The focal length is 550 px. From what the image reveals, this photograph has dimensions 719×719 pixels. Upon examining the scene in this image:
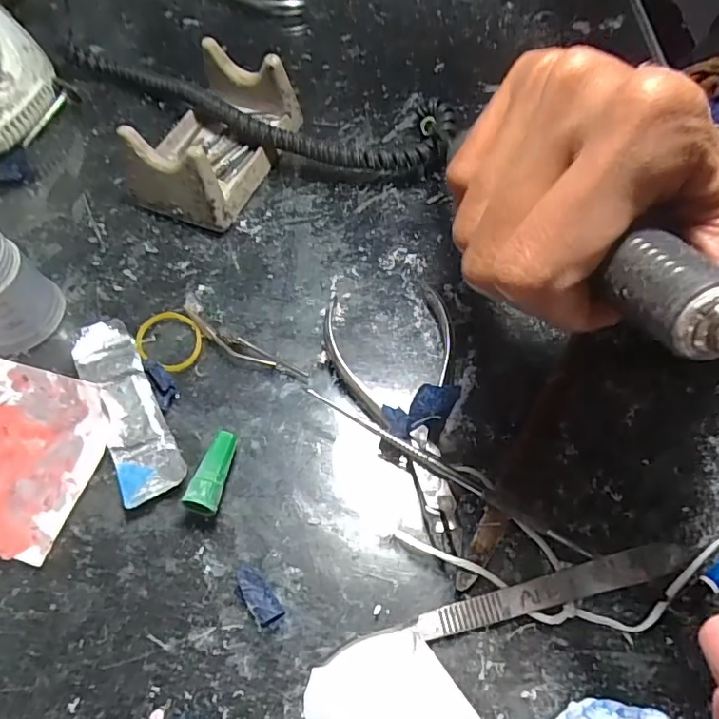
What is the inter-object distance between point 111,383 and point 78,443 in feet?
0.09

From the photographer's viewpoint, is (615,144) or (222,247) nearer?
(615,144)

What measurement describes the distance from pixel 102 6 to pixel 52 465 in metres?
0.37

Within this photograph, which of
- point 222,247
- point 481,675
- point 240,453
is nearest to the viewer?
point 481,675

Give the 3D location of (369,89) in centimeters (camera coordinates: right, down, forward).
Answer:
(0.6, -17.4, 35.2)

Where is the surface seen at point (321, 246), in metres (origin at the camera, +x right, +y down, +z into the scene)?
(-0.020, -0.060, 0.289)

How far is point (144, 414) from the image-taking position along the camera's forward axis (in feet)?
0.79

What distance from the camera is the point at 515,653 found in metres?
0.19

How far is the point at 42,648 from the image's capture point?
0.653 feet

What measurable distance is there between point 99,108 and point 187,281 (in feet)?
0.53

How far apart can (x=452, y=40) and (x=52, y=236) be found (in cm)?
29.0

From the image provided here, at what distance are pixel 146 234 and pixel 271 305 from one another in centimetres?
8.6

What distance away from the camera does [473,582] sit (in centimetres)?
20.1

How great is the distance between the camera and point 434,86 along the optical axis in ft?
1.17

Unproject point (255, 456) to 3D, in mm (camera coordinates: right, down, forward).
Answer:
(-44, 42, 233)

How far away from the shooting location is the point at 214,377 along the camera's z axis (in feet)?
0.83

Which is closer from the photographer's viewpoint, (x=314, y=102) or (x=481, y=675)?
(x=481, y=675)

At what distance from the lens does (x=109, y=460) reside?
0.758ft

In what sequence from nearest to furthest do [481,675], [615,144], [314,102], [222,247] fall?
[615,144] < [481,675] < [222,247] < [314,102]

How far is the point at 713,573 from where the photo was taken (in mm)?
198

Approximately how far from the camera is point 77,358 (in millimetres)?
247

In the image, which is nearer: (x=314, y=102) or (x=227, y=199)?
(x=227, y=199)

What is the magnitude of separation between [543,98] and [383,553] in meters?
0.16
